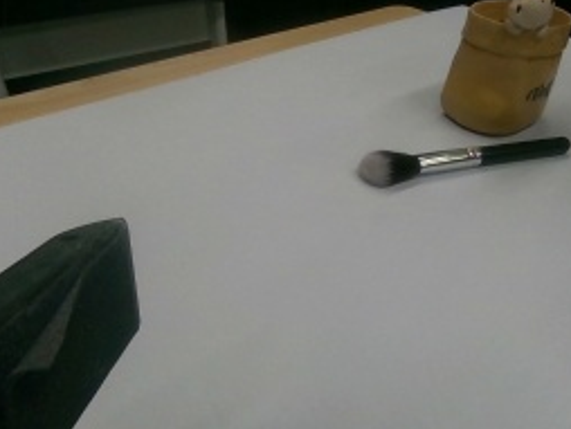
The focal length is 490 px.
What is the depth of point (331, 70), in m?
0.452
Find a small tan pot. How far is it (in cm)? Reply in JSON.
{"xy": [504, 68], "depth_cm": 32.8}
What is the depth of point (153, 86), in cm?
44.6
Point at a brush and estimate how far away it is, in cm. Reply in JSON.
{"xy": [387, 167], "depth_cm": 29.6}
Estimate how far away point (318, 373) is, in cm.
19.7
